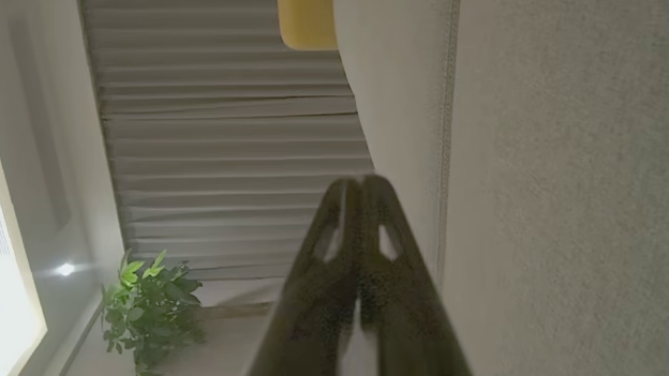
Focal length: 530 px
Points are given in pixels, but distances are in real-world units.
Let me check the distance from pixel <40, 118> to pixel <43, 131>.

Approx. 10 centimeters.

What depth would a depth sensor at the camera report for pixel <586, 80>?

Approx. 20 centimeters.

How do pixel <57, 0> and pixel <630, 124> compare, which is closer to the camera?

Pixel <630, 124>.

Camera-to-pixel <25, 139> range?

Approx. 355 centimeters.

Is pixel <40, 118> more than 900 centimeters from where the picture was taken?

No.

